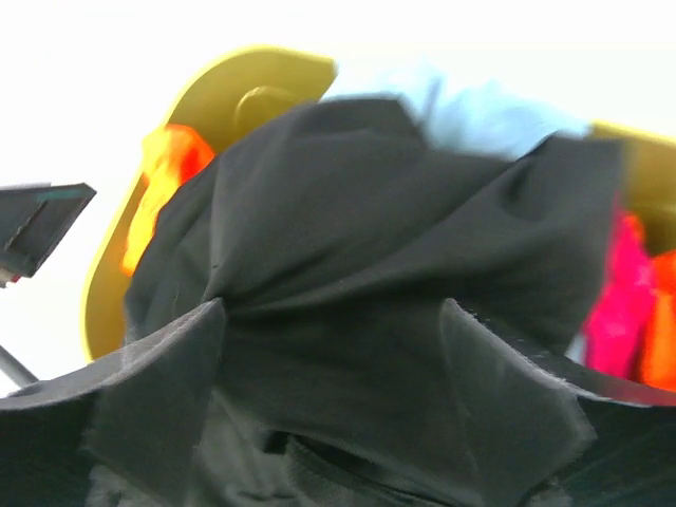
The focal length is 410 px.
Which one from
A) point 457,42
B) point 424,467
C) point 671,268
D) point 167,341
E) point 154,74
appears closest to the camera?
point 167,341

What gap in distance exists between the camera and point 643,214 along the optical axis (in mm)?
244

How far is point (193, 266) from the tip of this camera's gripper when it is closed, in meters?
0.084

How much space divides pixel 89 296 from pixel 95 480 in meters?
0.267

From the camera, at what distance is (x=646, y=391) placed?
7.2cm

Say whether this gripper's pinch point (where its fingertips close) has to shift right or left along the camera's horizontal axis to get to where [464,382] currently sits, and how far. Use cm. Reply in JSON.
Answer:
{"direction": "right", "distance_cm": 4.1}

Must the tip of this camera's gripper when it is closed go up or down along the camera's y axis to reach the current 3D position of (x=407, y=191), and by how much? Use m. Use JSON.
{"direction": "up", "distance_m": 0.043}

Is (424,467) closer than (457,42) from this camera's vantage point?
Yes

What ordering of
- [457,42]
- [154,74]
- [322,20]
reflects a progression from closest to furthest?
[457,42]
[322,20]
[154,74]

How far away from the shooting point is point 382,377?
0.138 m

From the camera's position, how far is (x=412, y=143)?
15.9 cm

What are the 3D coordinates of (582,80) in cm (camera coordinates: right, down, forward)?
(22.6, -16.0, 37.5)

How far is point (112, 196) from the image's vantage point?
0.545 meters

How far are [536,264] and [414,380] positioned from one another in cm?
5.6

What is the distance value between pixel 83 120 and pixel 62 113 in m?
0.041

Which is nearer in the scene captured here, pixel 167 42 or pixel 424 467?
pixel 424 467

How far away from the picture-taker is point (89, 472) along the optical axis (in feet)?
0.230

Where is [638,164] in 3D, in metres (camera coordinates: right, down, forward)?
(0.161, -0.048, 0.217)

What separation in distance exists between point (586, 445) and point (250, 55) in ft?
1.009

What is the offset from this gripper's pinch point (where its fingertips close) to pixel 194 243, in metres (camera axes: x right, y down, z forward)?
(-0.068, -0.026, 0.054)

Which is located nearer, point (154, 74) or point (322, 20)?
point (322, 20)

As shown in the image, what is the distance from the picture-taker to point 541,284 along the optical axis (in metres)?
0.140

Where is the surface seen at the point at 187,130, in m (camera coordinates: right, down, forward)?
(-0.106, -0.089, 0.294)

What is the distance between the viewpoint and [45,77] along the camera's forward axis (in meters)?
0.571

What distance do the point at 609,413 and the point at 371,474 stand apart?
0.100 m

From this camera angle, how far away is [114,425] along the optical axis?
0.256ft

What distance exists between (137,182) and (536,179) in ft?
0.872
